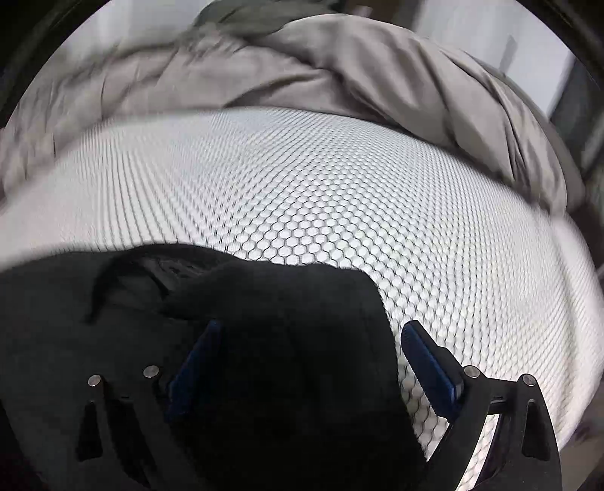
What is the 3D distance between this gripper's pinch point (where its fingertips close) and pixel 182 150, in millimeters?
244

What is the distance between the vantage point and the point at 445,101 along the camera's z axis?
0.818 ft

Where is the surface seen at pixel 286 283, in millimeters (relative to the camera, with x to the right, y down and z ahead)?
(-11, 15, 131)

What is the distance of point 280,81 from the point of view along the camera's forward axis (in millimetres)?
302

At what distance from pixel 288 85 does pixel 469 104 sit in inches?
11.67

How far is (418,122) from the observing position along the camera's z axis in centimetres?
30.0

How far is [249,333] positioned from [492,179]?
44.2 centimetres

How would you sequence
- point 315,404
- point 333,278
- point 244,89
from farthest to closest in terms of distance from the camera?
1. point 244,89
2. point 333,278
3. point 315,404

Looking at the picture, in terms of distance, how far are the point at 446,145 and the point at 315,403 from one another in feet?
1.368

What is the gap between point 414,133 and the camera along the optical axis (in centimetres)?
32.4

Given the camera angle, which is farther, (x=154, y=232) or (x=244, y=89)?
(x=244, y=89)

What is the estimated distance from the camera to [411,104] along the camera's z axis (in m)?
0.281

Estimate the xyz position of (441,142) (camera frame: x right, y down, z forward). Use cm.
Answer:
(23.4, -19.6, 31.2)

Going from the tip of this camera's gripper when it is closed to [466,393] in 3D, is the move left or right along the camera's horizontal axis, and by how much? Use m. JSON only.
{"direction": "right", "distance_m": 0.053}

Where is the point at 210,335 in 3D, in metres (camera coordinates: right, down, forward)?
(-0.041, 0.034, 0.091)

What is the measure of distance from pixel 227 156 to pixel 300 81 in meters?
0.217

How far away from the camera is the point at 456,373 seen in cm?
6.4

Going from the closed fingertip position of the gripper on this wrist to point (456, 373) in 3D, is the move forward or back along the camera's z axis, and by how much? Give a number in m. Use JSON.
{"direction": "back", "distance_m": 0.065}

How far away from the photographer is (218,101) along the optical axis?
0.308 m

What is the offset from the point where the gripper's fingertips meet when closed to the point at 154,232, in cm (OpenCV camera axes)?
(-12.0, -5.6, 2.5)

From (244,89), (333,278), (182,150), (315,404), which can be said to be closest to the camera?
(315,404)

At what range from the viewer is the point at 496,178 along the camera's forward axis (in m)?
0.300

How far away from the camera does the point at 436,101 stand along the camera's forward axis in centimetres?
25.6

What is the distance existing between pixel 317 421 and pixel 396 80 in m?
0.418

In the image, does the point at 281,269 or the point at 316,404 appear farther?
the point at 281,269

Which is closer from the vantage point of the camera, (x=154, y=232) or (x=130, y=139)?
(x=154, y=232)

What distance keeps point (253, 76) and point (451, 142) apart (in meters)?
0.353
